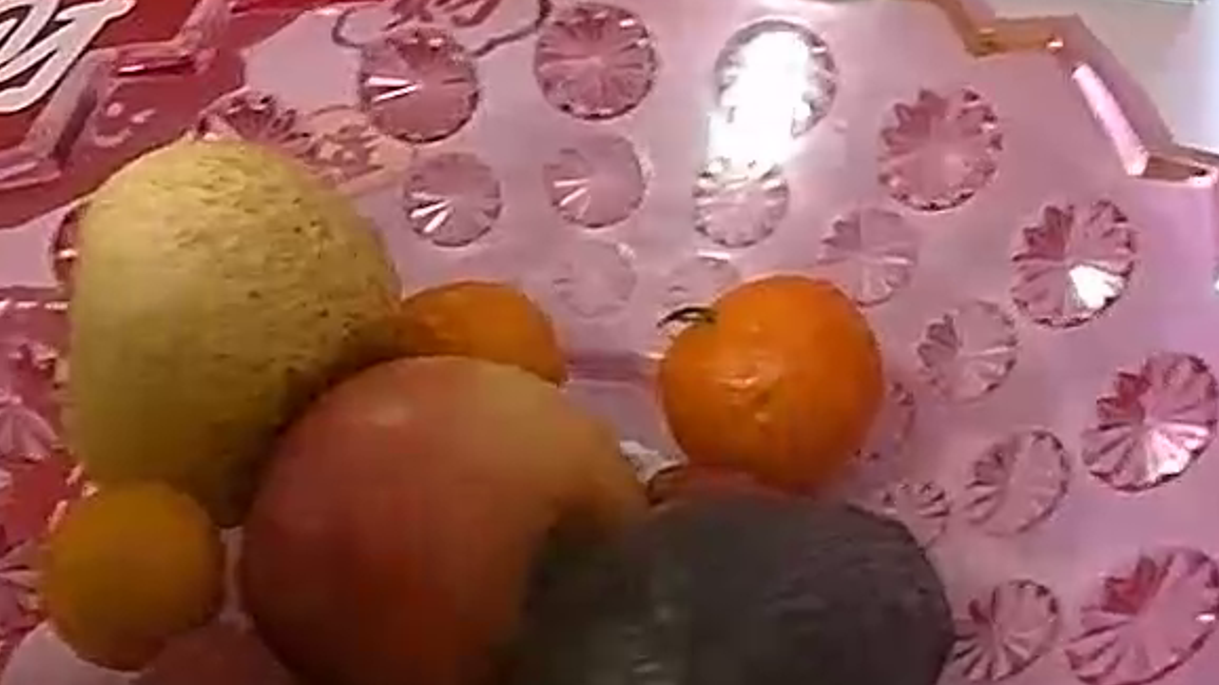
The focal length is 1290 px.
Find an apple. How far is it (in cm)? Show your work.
Position in the image: (414, 496)
Opposite edges: (296, 671), (540, 381)
Span in the image = sqrt((540 - 296)^2 + (671 - 381)^2) = 379 px
Real span: about 6.1 cm
Depth = focal length * real span / span in the image = 1290 * 6.1 / 379 = 20.8 cm
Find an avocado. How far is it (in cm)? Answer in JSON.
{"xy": [730, 650], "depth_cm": 17.1}
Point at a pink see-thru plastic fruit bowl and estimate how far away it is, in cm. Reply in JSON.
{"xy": [614, 116], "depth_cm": 29.6}
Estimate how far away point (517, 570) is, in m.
0.195
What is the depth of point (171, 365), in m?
0.207
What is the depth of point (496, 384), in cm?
21.1
